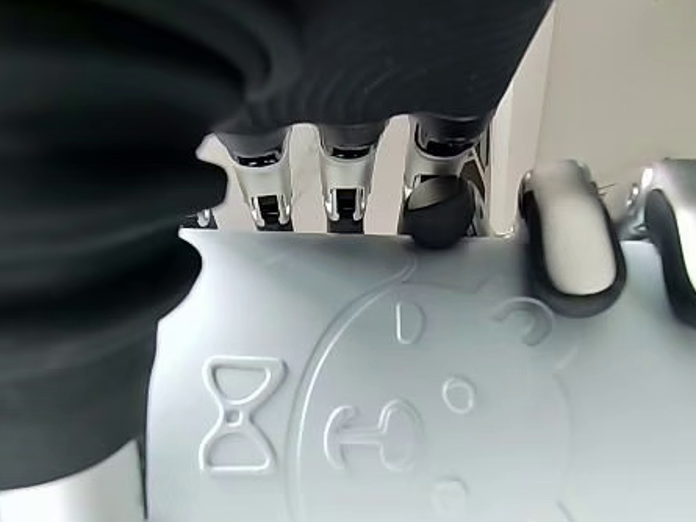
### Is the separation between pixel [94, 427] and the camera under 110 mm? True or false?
true

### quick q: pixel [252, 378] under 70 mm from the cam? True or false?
false

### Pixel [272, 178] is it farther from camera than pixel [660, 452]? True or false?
true

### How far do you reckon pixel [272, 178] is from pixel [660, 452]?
about 113 mm

